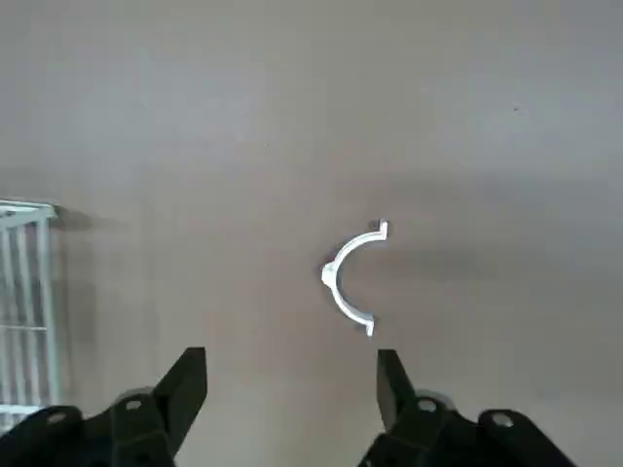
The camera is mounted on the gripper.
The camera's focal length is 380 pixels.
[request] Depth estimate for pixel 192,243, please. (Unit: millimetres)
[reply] Roughly 481 mm
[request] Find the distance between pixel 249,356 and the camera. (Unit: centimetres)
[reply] Roughly 51.8 cm
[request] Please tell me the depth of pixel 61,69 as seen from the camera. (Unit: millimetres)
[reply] Roughly 433 mm
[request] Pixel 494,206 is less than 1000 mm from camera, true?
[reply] Yes
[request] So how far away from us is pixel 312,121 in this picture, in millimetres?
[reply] Roughly 447 mm
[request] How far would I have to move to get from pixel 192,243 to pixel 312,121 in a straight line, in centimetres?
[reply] Roughly 21.5 cm
